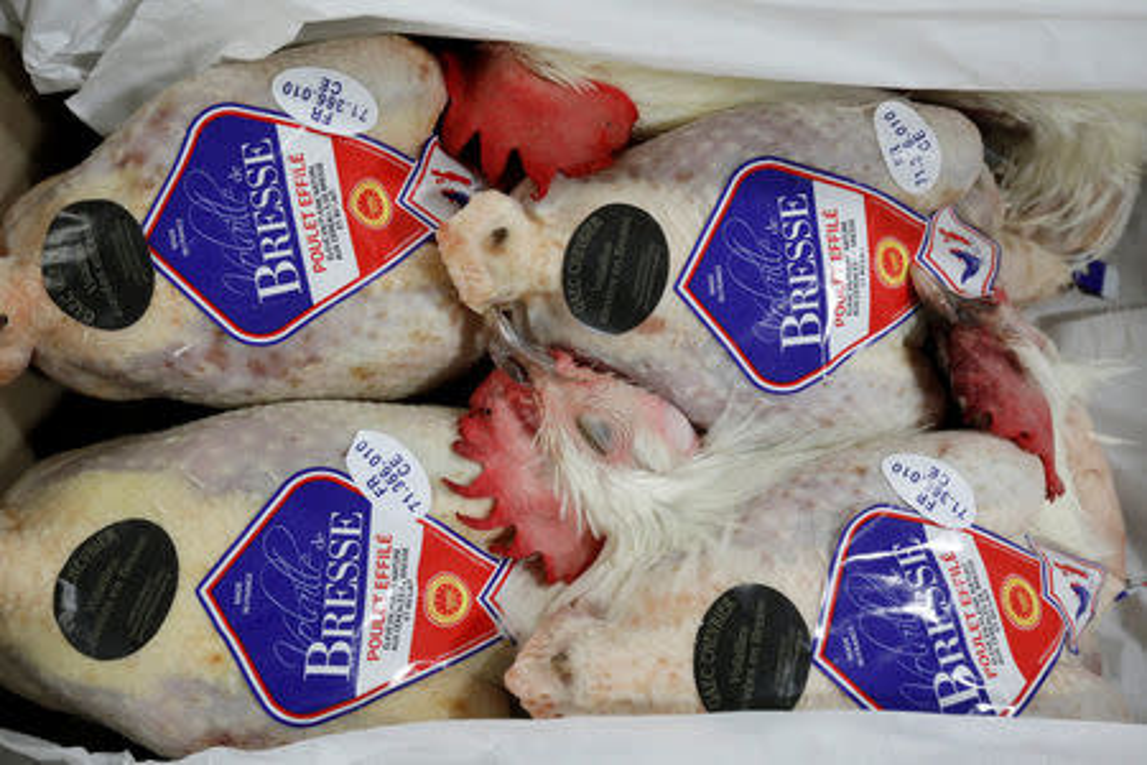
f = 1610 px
Q1. For the spot at pixel (1097, 138) and the black oval label seen at (115, 590), which is farther from the camera?
A1. spot at pixel (1097, 138)

Q2. Can you tell if the numbered date tag seen at (931, 488) is closer to the camera than the spot at pixel (1110, 167)? Reply YES or NO.
A2. YES.

Q3. Camera distance of the blue white and red label seen at (289, 218), in millimetres? Leave out the unit.
A3. 681

